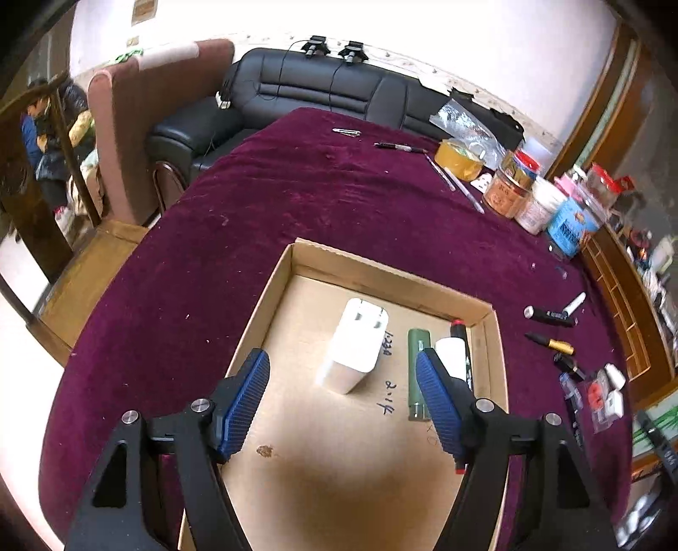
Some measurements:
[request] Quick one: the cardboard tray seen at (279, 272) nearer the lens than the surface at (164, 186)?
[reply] yep
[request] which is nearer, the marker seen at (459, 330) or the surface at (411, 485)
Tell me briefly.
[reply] Closer: the surface at (411, 485)
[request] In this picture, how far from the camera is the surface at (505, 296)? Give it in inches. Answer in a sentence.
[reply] The camera is 11.5 inches from the surface at (505, 296).
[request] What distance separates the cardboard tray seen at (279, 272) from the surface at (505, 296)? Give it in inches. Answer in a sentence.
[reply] They're about 11.2 inches apart.
